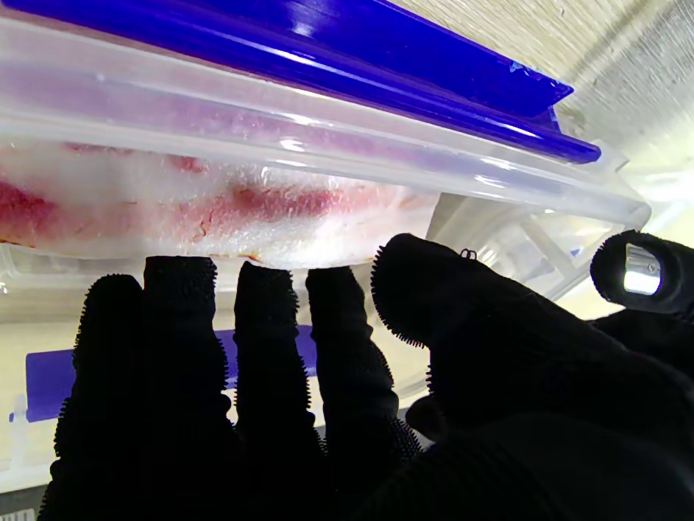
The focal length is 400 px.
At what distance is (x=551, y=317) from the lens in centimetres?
7.0

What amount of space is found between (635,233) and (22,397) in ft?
0.682

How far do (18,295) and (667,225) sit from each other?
469mm

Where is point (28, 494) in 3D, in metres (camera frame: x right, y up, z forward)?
(-0.273, -0.201, 0.313)

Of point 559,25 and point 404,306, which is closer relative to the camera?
point 404,306

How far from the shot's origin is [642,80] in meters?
0.196

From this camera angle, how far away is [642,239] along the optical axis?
0.129m

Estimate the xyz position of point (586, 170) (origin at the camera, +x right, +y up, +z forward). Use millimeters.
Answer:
(69, 26, 124)

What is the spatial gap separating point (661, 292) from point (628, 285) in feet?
0.033

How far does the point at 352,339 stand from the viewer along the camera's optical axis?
0.121 metres

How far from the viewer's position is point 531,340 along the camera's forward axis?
0.067 meters

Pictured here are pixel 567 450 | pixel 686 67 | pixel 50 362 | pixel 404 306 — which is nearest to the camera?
pixel 567 450

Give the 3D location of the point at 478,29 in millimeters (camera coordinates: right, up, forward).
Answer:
(43, 76, 137)

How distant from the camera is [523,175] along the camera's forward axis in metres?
0.107

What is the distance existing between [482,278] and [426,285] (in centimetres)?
1.0

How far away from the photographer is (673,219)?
36.8 centimetres

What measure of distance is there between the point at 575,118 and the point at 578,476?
0.193 m

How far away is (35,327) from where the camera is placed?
162 mm

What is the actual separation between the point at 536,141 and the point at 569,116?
0.326 ft

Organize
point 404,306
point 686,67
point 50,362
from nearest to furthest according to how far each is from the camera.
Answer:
point 404,306, point 50,362, point 686,67

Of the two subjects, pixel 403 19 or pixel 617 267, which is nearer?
pixel 403 19

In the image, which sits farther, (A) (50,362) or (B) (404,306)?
(A) (50,362)

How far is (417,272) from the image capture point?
0.273ft
